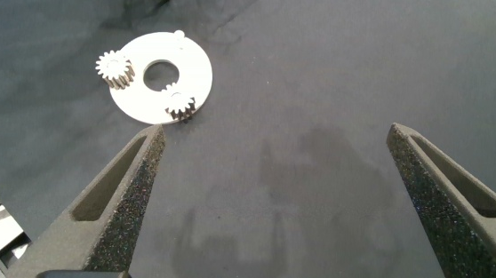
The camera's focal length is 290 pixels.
Q1. teleop here, will the gear at (114, 67) fit between the pads at 2 cm open? Return a boolean.
A1. false

Q2. At what distance from the camera does the white disc appear (cm)?
A2. 40.1

Q3. Let me know the depth of the gear at (114, 67). [cm]
A3. 37.3

